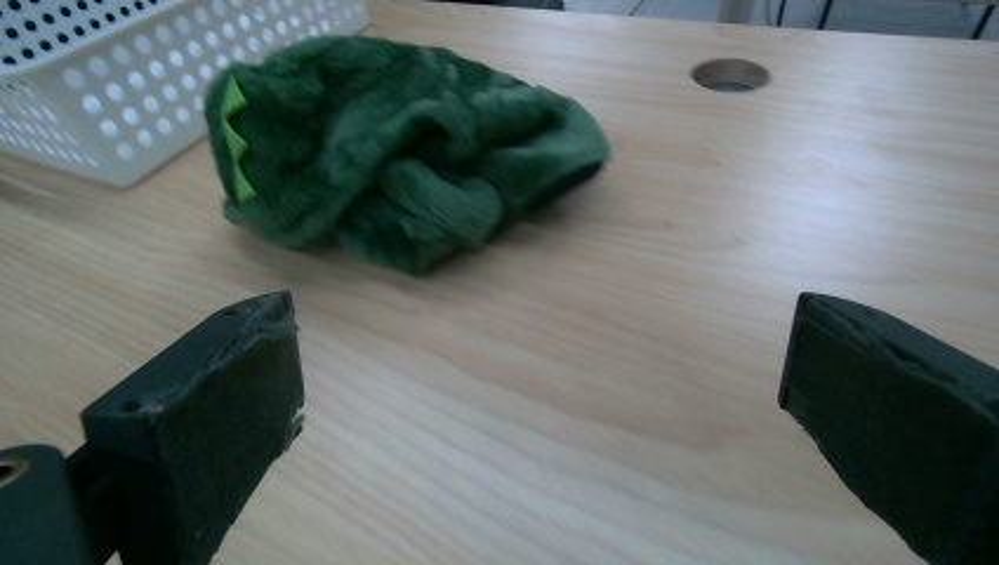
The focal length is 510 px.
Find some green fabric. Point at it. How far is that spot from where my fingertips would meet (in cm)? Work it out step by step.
Where the fingertips would meet: at (539, 311), depth ≈ 11.2 cm
Green fabric: at (389, 149), depth ≈ 21.9 cm
Ahead = object depth − fingertip depth = 21.9 − 11.2 = 10.7 cm
Right of the fingertips ≈ -5.5 cm
Down from the fingertips ≈ -6.3 cm
Total distance = √(ahead² + right² + down²) = √(10.7² + (-5.5)² + (-6.3)²) = 13.6 cm
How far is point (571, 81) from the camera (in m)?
0.362
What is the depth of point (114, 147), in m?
0.315
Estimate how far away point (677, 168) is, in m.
0.278
